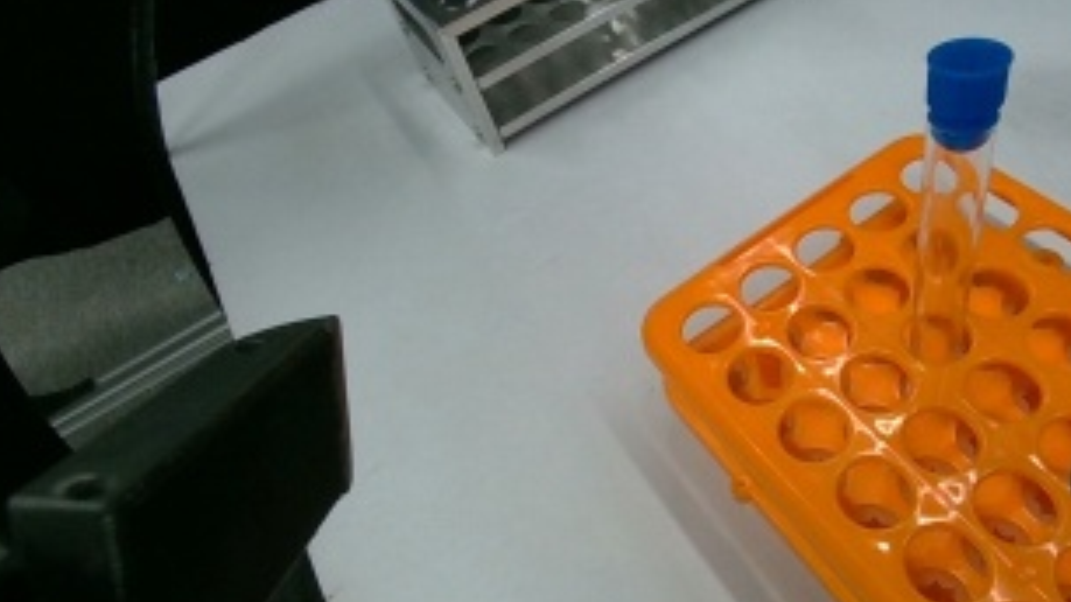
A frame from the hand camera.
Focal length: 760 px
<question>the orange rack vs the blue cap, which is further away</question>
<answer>orange rack</answer>
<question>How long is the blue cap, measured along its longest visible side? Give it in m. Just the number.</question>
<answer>0.022</answer>
